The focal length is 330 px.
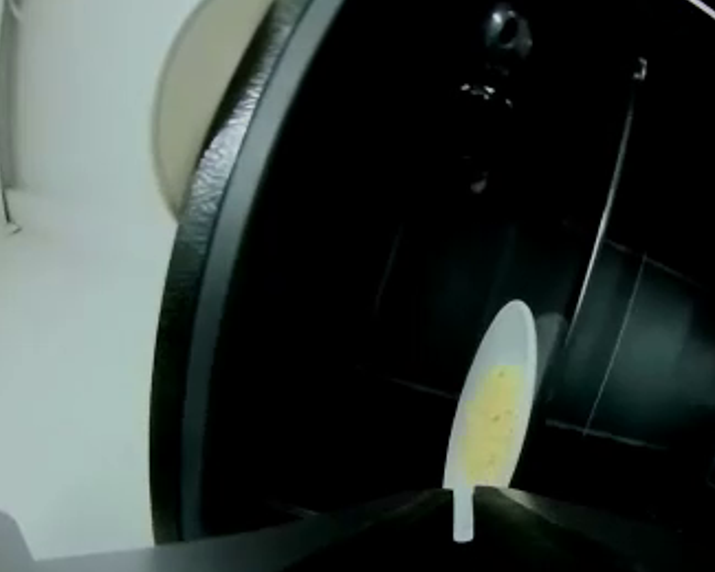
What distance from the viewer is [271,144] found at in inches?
5.33

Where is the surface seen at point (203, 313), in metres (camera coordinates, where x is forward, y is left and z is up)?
(0.141, 0.064, -0.010)

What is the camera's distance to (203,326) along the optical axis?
0.461 feet

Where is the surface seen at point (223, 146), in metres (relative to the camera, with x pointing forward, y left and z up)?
(0.140, 0.057, 0.057)

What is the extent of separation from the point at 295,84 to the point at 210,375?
12.2 cm

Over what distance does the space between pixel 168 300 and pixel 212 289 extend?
23 millimetres

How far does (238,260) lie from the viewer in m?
0.138

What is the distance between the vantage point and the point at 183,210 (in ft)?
0.472

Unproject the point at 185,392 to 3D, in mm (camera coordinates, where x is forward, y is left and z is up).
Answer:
(143, 77, -44)

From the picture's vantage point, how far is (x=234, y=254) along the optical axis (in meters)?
0.138

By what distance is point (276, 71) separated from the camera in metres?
0.136

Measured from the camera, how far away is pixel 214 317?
0.458 feet

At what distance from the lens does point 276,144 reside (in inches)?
5.33

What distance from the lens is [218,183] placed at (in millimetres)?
140
